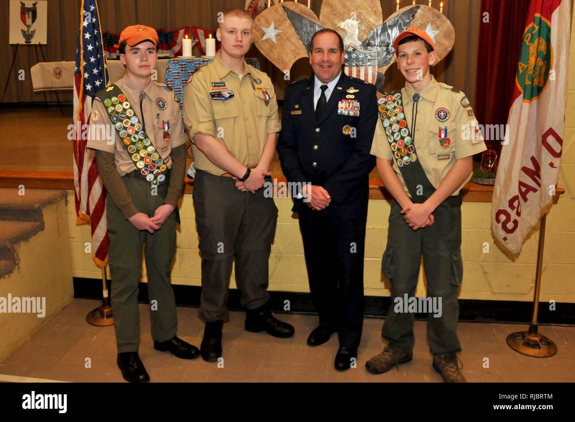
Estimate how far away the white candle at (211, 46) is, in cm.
403.5
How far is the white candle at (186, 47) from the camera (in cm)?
413.3
